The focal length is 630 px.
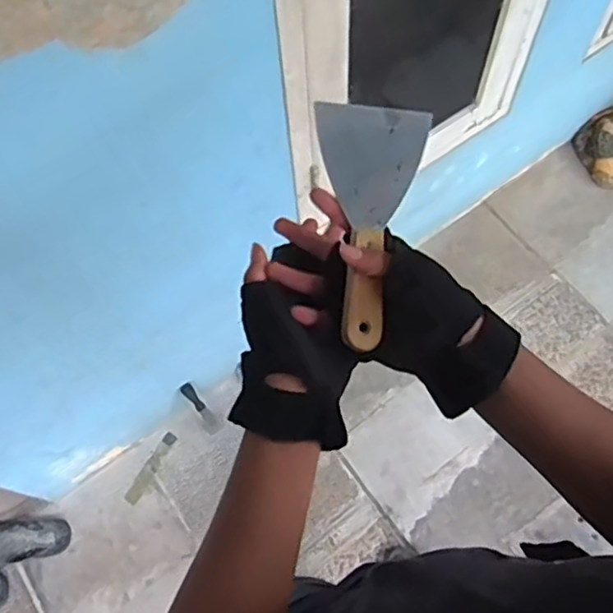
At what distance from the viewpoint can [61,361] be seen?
117.3 cm

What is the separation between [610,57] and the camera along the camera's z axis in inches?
68.56

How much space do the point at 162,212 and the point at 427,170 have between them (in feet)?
2.632

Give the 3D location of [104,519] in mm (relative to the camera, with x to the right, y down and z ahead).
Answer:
(-531, 561, 1657)

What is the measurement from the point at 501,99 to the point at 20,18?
45.22 inches

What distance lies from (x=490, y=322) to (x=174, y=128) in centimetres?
58.5

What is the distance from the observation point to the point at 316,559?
1574 mm

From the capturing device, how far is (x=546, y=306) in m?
1.807

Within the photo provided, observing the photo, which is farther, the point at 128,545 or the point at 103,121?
the point at 128,545

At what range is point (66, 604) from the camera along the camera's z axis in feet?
5.149

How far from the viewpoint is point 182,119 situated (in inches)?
35.11

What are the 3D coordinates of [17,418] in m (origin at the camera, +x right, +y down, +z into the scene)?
(-0.559, 0.217, 1.219)

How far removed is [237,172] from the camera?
103.8cm

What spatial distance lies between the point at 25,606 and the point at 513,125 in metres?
1.763

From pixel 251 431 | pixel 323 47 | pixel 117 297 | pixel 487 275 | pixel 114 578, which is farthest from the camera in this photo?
pixel 487 275

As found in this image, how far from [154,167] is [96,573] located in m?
1.151

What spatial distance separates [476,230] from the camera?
6.307 feet

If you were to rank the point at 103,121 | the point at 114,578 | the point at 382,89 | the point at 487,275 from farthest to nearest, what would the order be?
1. the point at 382,89
2. the point at 487,275
3. the point at 114,578
4. the point at 103,121

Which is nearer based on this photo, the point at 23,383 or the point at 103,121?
the point at 103,121

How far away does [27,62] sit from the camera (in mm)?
659

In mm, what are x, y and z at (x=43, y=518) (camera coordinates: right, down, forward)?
(-690, 558, 1656)

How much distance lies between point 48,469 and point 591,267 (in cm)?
155.8

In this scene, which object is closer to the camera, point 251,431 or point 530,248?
point 251,431
